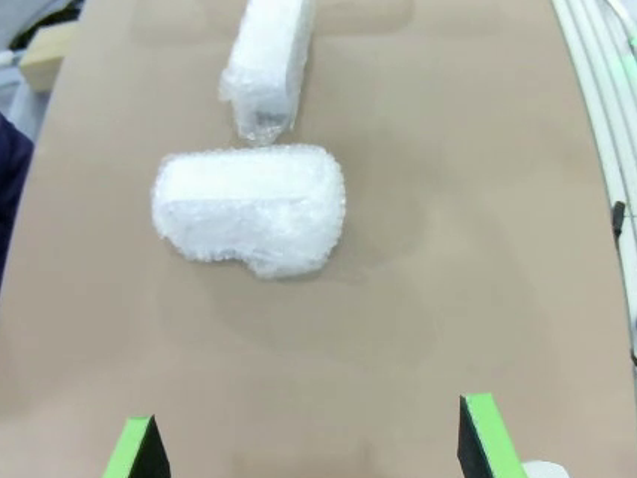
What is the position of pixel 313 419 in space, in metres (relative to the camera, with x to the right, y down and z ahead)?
(-0.004, 0.144, 0.417)

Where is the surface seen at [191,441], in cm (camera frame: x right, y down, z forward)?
(-10.4, 16.5, 41.4)

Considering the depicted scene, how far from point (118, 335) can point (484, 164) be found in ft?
1.226

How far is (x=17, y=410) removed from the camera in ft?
1.405

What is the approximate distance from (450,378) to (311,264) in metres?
0.147

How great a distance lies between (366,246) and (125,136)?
0.277 m

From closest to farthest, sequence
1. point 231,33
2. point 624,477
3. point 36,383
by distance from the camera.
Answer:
point 624,477
point 36,383
point 231,33

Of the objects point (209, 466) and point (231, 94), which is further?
point (231, 94)

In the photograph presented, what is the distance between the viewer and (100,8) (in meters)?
0.623

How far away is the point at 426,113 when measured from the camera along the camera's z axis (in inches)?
20.70

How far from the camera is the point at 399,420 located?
0.413 metres

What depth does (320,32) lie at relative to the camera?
1.892 feet

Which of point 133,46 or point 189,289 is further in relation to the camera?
point 133,46

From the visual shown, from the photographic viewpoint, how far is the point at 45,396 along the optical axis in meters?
0.432

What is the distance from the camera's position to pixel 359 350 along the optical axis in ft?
1.435

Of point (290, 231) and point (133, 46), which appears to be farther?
point (133, 46)

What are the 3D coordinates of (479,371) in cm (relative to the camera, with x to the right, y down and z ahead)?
(13.4, 10.8, 42.5)

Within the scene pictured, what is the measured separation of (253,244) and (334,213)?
0.068 meters

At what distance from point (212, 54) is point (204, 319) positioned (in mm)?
300

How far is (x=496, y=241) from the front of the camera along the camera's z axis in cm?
46.9

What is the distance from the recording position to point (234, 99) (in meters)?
0.479

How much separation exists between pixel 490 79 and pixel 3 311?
55.1cm

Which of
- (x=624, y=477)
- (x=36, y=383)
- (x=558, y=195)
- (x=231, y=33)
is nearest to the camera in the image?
(x=624, y=477)
